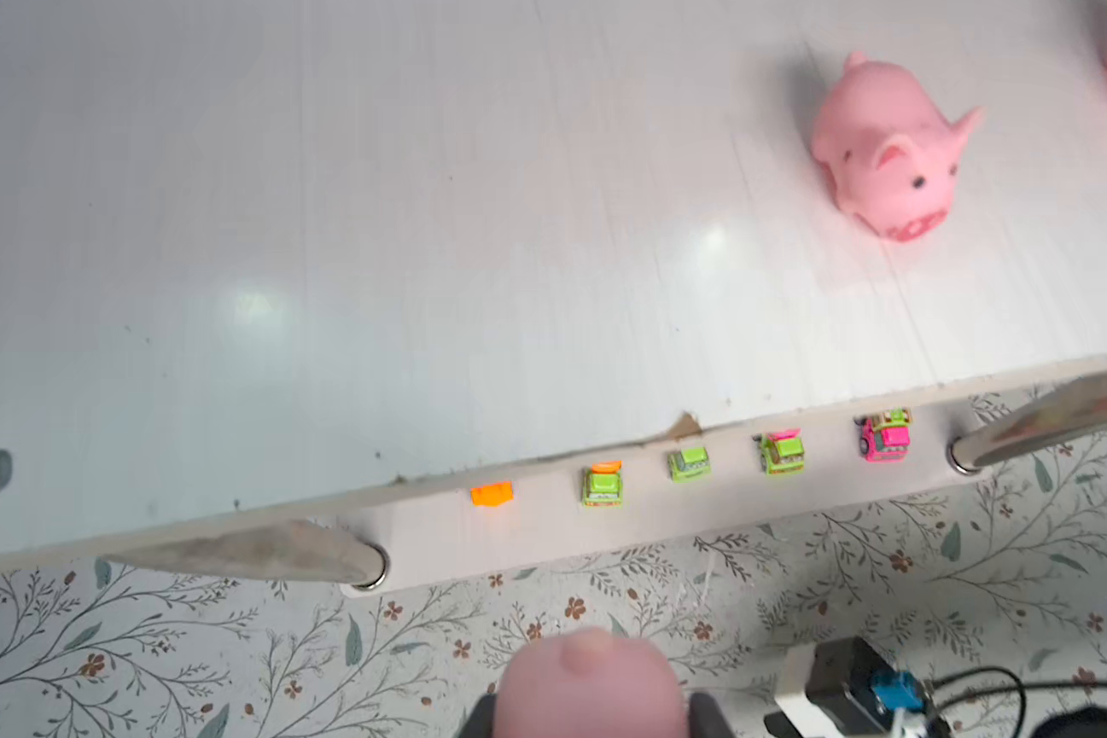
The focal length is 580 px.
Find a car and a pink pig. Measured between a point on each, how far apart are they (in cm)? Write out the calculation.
Car: at (691, 465), depth ≈ 41.7 cm
Pink pig: at (885, 145), depth ≈ 14.8 cm
Difference in the image plane ≈ 10.6 cm
Depth difference = 41.7 - 14.8 = 26.9 cm
Distance = √(difference in the image plane² + depth difference²) = √(10.6² + 26.9²) = 28.9 cm
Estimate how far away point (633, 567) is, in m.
0.478
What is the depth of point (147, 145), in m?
0.171
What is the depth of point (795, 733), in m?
0.371
